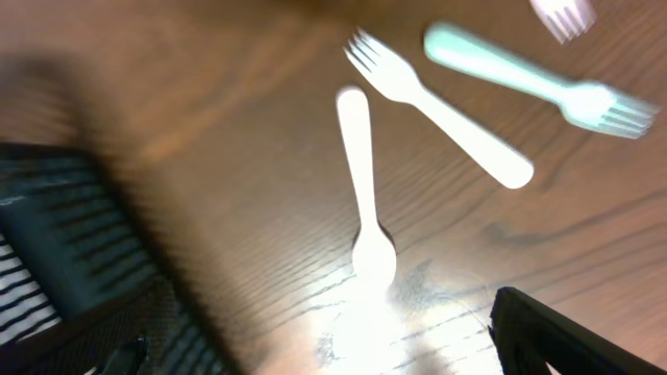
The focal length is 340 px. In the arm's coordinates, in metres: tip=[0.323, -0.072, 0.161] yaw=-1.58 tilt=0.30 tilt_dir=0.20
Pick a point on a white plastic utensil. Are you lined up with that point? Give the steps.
White plastic utensil: pixel (383, 67)
Spot straight below the gripper: (346, 200)
Gap right in the image ≈ 0.027 m
Gap up in the image ≈ 0.099 m
Image right, in the arm's axes = (cos(yaw), sin(yaw)) = (cos(-1.58), sin(-1.58)) = (-0.009, -1.000)
Image up, in the arm's axes = (-sin(yaw), cos(yaw)) = (1.000, -0.009)
Move = gap right × image right + gap up × image up = 0.027 × (-0.009, -1.000) + 0.099 × (1.000, -0.009) = (0.099, -0.028) m
New position = tip + move = (0.323, -0.072) + (0.099, -0.028) = (0.422, -0.100) m
Length of the move = √(0.099² + (-0.028)²) = 0.103 m
Lined up (within 0.02 m)? 0.103 ≥ 0.02, so no
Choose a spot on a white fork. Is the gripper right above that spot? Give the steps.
White fork: pixel (566, 16)
Spot straight below the gripper: (346, 200)
Gap right in the image ≈ 0.151 m
Gap up in the image ≈ 0.132 m
Image right, in the arm's axes = (cos(yaw), sin(yaw)) = (cos(-1.58), sin(-1.58)) = (-0.009, -1.000)
Image up, in the arm's axes = (-sin(yaw), cos(yaw)) = (1.000, -0.009)
Move = gap right × image right + gap up × image up = 0.151 × (-0.009, -1.000) + 0.132 × (1.000, -0.009) = (0.131, -0.152) m
New position = tip + move = (0.323, -0.072) + (0.131, -0.152) = (0.454, -0.224) m
Length of the move = √(0.131² + (-0.152)²) = 0.201 m
Lined up (within 0.02 m)? 0.201 ≥ 0.02, so no
